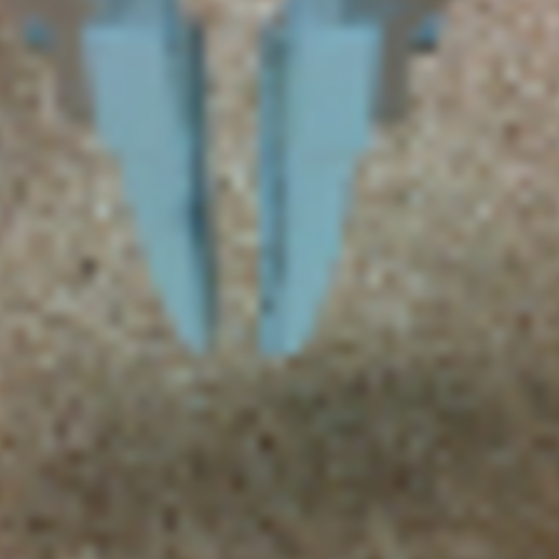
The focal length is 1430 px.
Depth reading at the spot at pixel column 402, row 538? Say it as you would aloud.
Nineteen centimetres.
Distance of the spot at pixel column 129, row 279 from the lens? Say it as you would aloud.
Twenty-three centimetres.
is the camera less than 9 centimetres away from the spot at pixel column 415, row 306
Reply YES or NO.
NO.
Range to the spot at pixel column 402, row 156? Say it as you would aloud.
Twenty-three centimetres.
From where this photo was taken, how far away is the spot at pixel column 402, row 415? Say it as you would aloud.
Twenty centimetres.
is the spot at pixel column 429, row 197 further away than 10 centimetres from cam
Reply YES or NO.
YES.
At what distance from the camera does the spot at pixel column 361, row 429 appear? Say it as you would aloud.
Twenty centimetres.
